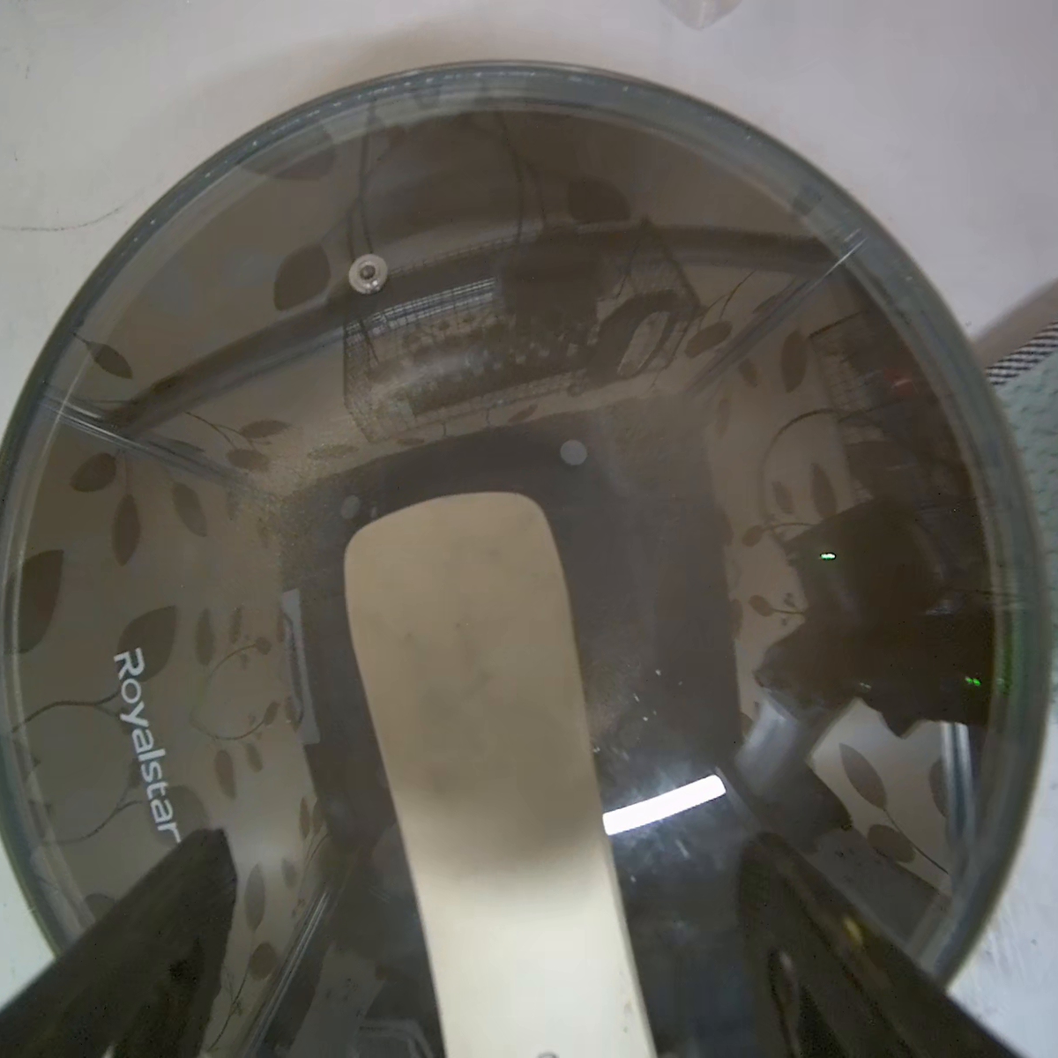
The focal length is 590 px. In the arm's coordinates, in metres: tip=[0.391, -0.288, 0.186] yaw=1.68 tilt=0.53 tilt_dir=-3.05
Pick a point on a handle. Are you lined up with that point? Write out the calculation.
Handle: at (468, 687)
Spot straight below the gripper: (486, 816)
Gap right in the picture: about -0.003 m
Gap up in the picture: about 0.024 m
Picture right, in the arm's axes = (cos(yaw), sin(yaw)) = (cos(1.68), sin(1.68)) = (-0.109, 0.994)
Picture up, in the arm's axes = (-sin(yaw), cos(yaw)) = (-0.994, -0.109)
Move = gap right * picture right + gap up * picture up = -0.003 * (-0.109, 0.994) + 0.024 * (-0.994, -0.109) = (-0.024, -0.006) m
Target = tip + move = (0.391, -0.288) + (-0.024, -0.006) = (0.367, -0.294) m
Distance to move = sqrt((-0.024)^2 + (-0.006)^2) = 0.025 m
Lined up (within 0.02 m)? 0.025 >= 0.02, so no
